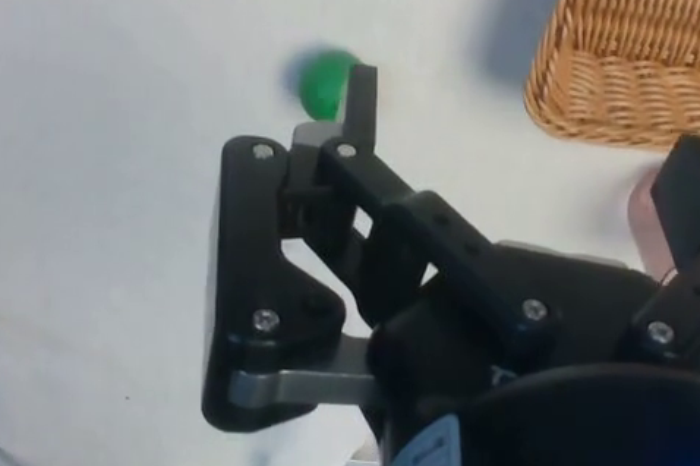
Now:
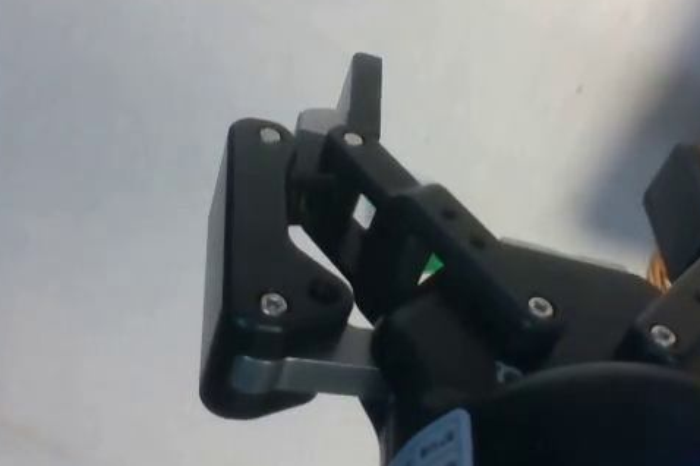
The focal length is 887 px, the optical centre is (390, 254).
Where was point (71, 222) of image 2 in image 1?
[20, 112]
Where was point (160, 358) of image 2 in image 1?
[124, 241]
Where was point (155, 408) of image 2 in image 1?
[129, 291]
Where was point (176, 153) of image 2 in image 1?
[100, 36]
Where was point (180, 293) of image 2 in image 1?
[130, 175]
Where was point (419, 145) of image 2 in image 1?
[315, 7]
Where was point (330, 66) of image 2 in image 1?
out of view
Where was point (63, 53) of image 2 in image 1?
out of view
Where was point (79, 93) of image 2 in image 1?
out of view
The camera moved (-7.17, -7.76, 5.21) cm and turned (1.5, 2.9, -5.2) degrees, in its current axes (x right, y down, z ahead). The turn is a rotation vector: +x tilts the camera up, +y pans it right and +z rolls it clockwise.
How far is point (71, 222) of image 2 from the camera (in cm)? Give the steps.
In image 1: (20, 112)
Lens distortion: small
Corrected for the turn = (20, 112) rotated by (-1.5, -2.9, 5.2) degrees = (-18, 97)
Shift in y = 97 − 222 = -125 px
Pixels from centre = 97 − 254 = -157 px
Depth = (focal length × move down − pixels from centre × move ahead) / shift = (887 × (-7.76) − (-157) × 5.21) / (-125) = (-6883.12 − (-817.97)) / (-125) = -6065.15 / (-125) = 48.5 cm
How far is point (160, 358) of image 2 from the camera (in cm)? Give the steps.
In image 1: (124, 241)
Lens distortion: small
Corrected for the turn = (124, 241) rotated by (-1.5, -2.9, 5.2) degrees = (76, 238)
Shift in y = 238 − 358 = -120 px
Pixels from centre = 238 − 254 = -16 px
Depth = (focal length × move down − pixels from centre × move ahead) / shift = (887 × (-7.76) − (-16) × 5.21) / (-120) = (-6883.12 − (-83.36)) / (-120) = -6799.76 / (-120) = 56.7 cm
